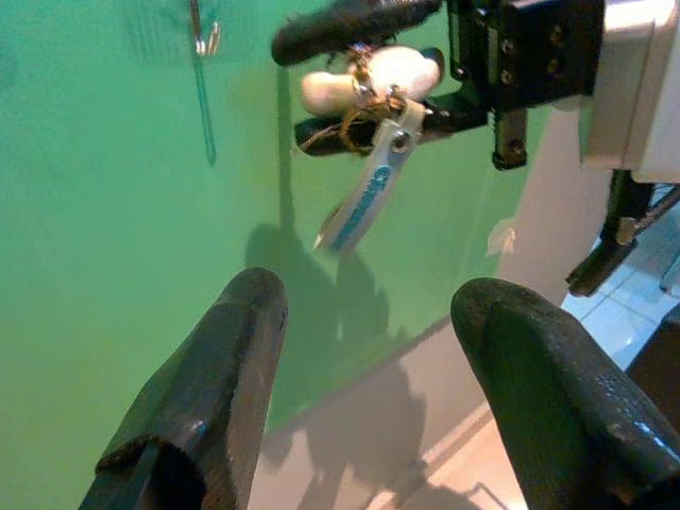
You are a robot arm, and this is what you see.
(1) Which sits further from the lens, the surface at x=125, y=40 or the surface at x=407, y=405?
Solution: the surface at x=407, y=405
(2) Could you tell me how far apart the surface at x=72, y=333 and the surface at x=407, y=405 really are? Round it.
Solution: approx. 19 inches
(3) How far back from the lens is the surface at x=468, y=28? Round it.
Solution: approx. 6 inches
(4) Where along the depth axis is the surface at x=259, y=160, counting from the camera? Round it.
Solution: approx. 9 inches
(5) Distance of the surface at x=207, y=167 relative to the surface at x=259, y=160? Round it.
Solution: approx. 1 inch
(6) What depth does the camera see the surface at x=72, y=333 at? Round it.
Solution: approx. 8 inches
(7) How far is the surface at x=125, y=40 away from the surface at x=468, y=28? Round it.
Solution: approx. 5 inches
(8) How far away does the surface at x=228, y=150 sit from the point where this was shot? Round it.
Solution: approx. 8 inches
